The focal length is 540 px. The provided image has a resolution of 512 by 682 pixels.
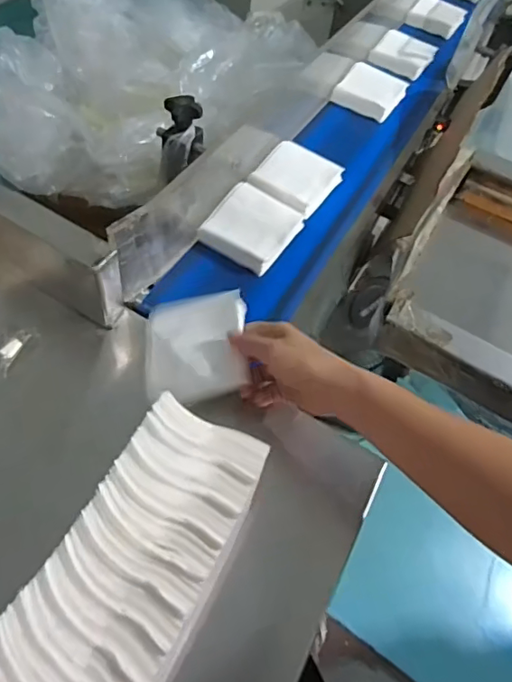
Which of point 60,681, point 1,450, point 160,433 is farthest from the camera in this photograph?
point 1,450

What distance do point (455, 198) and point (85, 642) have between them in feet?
1.935

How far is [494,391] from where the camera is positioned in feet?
1.579

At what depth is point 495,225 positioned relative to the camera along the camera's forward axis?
25.33 inches

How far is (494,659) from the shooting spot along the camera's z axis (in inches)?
50.74

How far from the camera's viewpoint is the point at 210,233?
0.611 meters

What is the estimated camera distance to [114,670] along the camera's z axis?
13.59 inches

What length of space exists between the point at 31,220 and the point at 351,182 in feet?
1.339

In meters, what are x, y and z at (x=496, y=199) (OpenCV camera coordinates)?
(0.298, -0.180, 0.638)

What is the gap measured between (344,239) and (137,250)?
0.264 m

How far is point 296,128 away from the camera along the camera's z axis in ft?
2.415

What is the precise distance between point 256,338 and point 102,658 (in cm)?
23.8

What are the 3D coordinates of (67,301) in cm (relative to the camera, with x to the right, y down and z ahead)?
(-19.9, -4.9, 57.4)

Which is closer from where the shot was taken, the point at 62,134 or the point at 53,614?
the point at 53,614

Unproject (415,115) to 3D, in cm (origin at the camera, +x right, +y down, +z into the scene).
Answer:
(26.4, -37.5, 82.2)

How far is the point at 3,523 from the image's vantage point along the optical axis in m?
0.495

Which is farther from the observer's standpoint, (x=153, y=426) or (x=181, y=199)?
(x=181, y=199)

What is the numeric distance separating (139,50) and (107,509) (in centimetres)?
114.3

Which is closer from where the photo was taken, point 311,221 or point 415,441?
point 415,441

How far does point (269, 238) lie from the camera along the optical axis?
2.007 ft

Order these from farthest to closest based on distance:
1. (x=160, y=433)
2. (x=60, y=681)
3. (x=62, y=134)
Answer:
(x=62, y=134)
(x=160, y=433)
(x=60, y=681)

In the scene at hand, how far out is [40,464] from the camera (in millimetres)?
525

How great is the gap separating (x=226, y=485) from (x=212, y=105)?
0.753 meters
